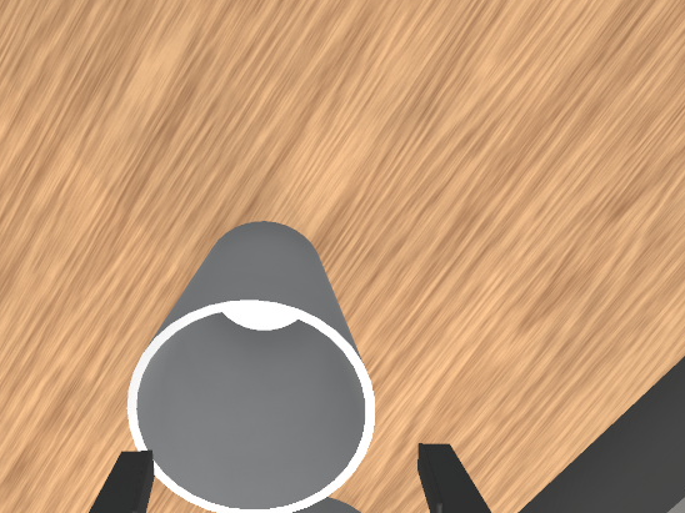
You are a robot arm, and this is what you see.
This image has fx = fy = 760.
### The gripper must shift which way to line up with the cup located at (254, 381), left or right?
left

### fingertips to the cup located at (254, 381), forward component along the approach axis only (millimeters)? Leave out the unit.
125

